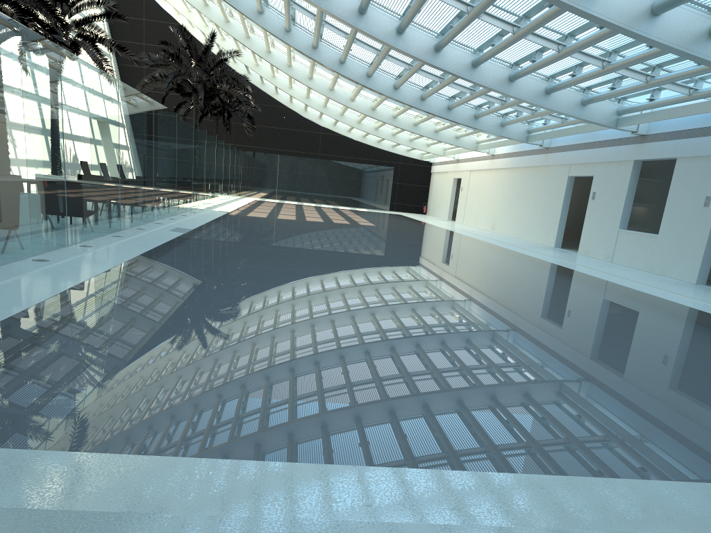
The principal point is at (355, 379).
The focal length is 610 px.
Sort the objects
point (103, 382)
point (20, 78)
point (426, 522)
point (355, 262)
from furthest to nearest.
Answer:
1. point (355, 262)
2. point (20, 78)
3. point (103, 382)
4. point (426, 522)

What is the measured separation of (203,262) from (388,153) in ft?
105

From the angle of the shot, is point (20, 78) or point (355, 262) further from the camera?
point (355, 262)

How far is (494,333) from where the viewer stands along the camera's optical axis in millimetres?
6251

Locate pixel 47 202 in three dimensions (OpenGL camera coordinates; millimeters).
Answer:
(-4093, 2351, -8046)

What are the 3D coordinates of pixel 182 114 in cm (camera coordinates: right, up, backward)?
(-937, 1433, -3273)

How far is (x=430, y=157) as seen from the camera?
35.4 metres

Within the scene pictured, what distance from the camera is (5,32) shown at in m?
6.60

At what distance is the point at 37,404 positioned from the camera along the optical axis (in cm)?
328

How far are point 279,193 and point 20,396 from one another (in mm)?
35688

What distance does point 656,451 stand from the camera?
354 cm

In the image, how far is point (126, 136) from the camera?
453 inches

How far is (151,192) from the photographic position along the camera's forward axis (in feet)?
45.3

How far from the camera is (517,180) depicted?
23778 mm

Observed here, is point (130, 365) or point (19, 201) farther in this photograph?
point (19, 201)

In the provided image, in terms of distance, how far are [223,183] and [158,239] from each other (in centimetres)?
1811

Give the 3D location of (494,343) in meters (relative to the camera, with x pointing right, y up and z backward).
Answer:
(1.34, 0.35, -5.82)

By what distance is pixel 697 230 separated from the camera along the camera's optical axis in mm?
12983

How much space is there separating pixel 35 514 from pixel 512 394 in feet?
10.3

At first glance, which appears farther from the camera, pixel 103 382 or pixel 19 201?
pixel 19 201

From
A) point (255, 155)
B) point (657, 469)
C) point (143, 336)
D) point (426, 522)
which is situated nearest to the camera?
point (426, 522)

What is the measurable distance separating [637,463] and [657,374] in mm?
2301

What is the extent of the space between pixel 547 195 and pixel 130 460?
2066 cm
